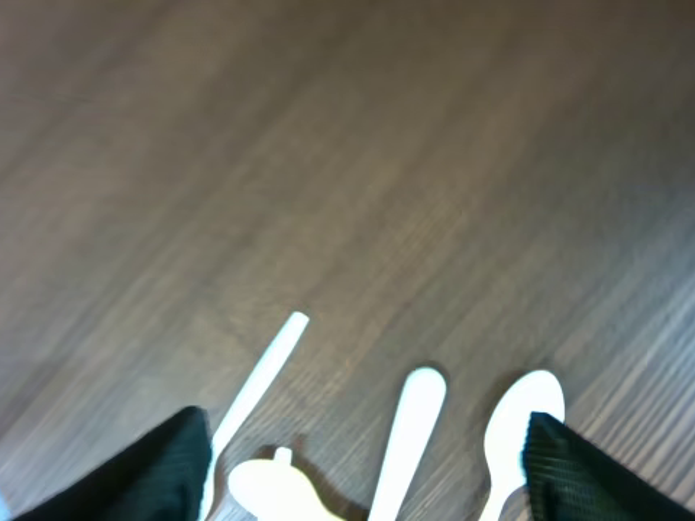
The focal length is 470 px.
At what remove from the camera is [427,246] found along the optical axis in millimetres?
283

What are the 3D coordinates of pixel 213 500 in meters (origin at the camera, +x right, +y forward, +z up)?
(-0.079, 0.281, -0.142)

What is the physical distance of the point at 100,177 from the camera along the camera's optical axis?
1.080 feet

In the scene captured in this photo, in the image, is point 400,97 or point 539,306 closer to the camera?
point 539,306

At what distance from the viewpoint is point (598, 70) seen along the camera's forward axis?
0.282 meters

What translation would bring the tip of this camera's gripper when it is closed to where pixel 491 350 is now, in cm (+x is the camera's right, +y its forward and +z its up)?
(7.9, 17.2, -1.7)

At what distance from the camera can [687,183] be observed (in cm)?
26.3

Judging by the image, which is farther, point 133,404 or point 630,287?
point 133,404

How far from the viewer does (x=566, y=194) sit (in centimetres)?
27.4

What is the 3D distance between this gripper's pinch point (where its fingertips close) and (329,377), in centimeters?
18.9

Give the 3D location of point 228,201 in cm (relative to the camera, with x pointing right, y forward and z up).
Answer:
(-7.8, 31.0, 3.8)

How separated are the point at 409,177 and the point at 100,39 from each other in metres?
0.251

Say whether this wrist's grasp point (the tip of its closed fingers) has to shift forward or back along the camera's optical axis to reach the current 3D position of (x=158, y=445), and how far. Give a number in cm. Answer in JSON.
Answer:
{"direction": "back", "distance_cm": 2.0}

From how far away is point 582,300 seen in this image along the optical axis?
0.862 feet

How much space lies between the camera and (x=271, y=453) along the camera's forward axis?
11.00 inches

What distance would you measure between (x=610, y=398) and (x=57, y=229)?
1.200 feet

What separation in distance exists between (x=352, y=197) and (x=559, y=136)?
132mm

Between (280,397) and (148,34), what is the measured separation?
273mm

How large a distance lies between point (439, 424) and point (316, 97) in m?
0.219

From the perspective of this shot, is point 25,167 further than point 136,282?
Yes

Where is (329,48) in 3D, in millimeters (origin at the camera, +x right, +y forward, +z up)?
(-12, 315, 143)

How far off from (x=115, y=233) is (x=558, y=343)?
0.948ft

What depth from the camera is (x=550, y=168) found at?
0.278 m

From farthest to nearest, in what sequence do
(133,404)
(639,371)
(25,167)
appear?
(25,167), (133,404), (639,371)

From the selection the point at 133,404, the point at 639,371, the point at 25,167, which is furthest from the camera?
the point at 25,167

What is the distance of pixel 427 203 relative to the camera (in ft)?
0.942

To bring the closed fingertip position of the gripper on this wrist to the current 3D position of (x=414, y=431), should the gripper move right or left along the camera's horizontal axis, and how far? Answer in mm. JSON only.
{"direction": "right", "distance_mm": 35}
